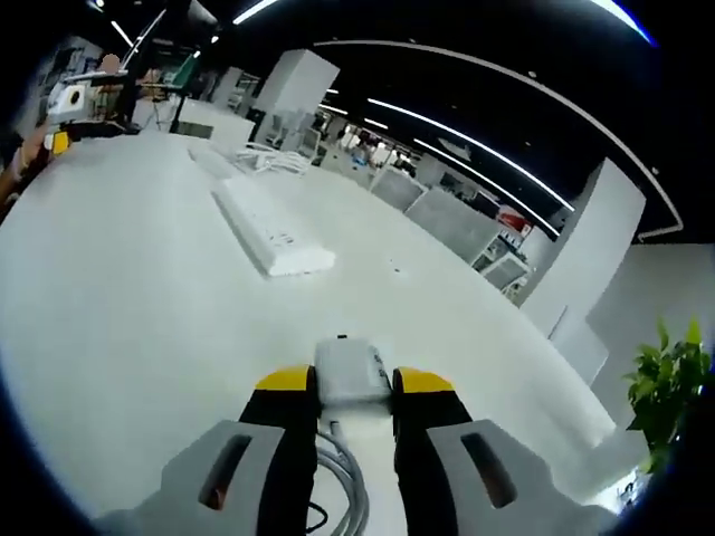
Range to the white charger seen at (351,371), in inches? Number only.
4.1
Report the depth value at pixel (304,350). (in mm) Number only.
171
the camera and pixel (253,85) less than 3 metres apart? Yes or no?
no
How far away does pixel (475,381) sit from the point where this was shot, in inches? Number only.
9.4
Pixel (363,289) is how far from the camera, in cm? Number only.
29.4
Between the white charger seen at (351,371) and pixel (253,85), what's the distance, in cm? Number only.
625.5
